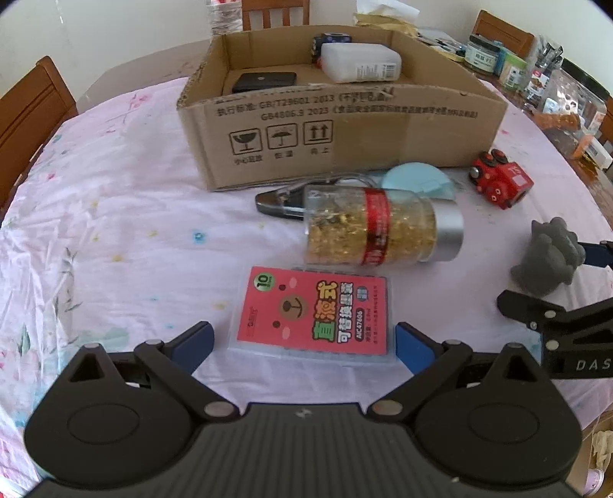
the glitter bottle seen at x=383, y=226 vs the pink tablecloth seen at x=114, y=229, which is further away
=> The pink tablecloth
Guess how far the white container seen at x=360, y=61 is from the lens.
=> Approximately 25.8 centimeters
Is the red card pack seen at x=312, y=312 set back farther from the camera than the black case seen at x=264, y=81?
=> No
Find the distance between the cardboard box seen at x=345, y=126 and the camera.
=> Approximately 17.2 centimeters
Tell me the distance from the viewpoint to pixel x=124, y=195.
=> Approximately 20.2 centimeters
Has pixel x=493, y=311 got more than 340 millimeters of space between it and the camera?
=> No
